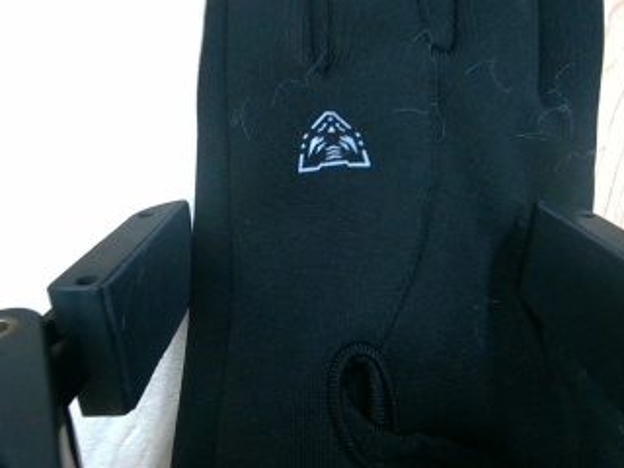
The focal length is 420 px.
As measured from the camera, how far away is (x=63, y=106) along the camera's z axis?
11.7 centimetres

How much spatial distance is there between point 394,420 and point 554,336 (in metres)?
0.038

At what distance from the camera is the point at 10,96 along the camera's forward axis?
117mm

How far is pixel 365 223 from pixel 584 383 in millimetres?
59

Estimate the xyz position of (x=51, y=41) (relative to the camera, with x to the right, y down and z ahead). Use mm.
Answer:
(-74, -54, 122)

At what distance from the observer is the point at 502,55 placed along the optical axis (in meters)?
0.115

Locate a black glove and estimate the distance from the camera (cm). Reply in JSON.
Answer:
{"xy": [375, 242], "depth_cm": 9.7}

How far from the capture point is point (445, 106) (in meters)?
0.109

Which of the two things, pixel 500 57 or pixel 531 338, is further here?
pixel 500 57

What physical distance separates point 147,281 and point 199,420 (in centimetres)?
3.2

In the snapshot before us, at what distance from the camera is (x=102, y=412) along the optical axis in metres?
0.072

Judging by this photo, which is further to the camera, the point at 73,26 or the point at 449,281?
the point at 73,26

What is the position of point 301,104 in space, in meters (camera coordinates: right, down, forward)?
(-0.003, -0.033, 0.107)

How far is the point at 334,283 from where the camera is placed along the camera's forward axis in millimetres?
94

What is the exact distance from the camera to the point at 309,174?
0.335 feet

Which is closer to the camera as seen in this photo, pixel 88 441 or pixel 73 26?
pixel 88 441

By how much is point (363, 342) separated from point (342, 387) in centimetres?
1.0

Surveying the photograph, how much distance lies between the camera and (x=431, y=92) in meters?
0.110
